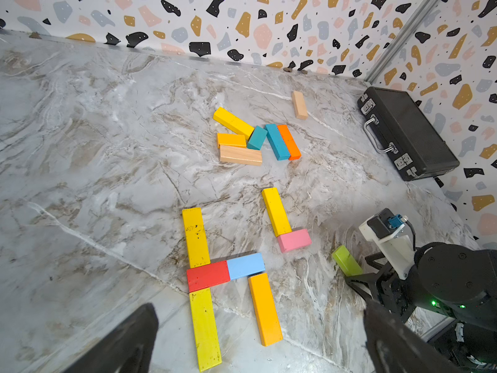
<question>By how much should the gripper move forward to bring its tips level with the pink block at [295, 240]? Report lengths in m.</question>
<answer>Along the tool axis, the pink block at [295, 240] sits beyond the tool tip by 0.244 m.</answer>
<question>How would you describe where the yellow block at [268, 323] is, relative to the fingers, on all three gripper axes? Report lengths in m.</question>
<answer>Expressed in the hand's own frame, the displacement to the yellow block at [268, 323] is 0.013 m right, 0.209 m down and 0.132 m forward.</answer>
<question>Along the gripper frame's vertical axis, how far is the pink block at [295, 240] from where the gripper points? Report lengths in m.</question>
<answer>The up/down move of the end effector in its own frame that lines it up with the pink block at [295, 240] is 0.156 m down.</answer>
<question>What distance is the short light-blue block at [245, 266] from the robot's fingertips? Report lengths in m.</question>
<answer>Distance from the claw tips to the short light-blue block at [245, 266] is estimated at 0.246 m.</answer>
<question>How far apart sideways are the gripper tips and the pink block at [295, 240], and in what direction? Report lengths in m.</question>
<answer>The lateral shift required before the jaws line up with the pink block at [295, 240] is 0.066 m right.</answer>
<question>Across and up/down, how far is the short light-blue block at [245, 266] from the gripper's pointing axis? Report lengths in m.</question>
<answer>To center the short light-blue block at [245, 266] on the tool axis, the gripper moves 0.022 m left and 0.159 m down.</answer>
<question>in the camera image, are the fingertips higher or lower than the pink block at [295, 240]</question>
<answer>The fingertips are lower in the camera image.</answer>
